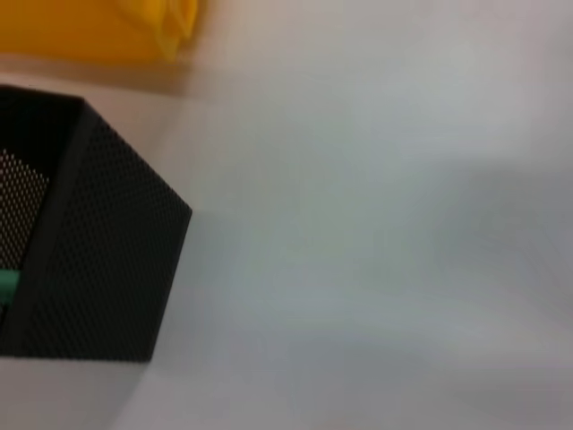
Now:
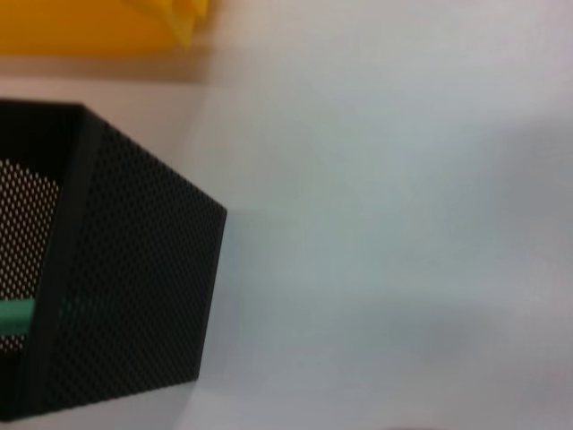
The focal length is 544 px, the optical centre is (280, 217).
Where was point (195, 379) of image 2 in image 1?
[148, 361]
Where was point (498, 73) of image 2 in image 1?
[439, 117]
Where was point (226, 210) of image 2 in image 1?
[191, 211]
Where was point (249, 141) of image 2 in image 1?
[218, 153]
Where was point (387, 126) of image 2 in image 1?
[341, 153]
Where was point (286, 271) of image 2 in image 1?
[239, 273]
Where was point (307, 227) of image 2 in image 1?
[263, 235]
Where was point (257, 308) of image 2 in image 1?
[210, 303]
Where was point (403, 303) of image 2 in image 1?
[339, 309]
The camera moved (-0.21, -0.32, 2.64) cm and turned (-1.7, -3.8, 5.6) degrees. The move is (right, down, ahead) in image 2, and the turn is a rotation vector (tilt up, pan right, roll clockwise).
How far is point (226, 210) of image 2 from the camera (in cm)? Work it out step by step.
Same point in image 1: (191, 211)
Lens distortion: small
Without the rotation = (191, 211) rotated by (1.7, 3.8, -5.6) degrees = (227, 202)
Parallax in y = 202 - 210 = -8 px, too small to triangulate
Depth: about 23.1 cm
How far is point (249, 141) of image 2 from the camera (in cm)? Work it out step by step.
Same point in image 1: (218, 153)
Lens distortion: small
Without the rotation = (218, 153) rotated by (1.7, 3.8, -5.6) degrees = (247, 142)
Parallax in x = 247 - 249 = -2 px, too small to triangulate
Depth: about 23.9 cm
